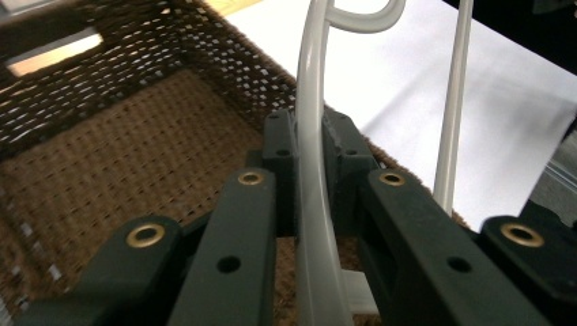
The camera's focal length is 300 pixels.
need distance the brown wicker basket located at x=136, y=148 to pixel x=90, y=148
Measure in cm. 4.8 centimetres
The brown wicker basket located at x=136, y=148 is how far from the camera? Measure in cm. 32.9 centimetres
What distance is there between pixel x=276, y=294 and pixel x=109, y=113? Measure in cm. 27.9 centimetres
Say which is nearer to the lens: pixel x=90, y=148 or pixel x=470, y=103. Pixel x=90, y=148
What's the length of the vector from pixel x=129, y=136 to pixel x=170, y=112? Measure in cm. 5.5 centimetres
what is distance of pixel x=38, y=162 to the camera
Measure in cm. 30.5 centimetres
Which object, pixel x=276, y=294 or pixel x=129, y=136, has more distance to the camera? Pixel x=129, y=136
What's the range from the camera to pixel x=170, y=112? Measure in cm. 36.0 centimetres
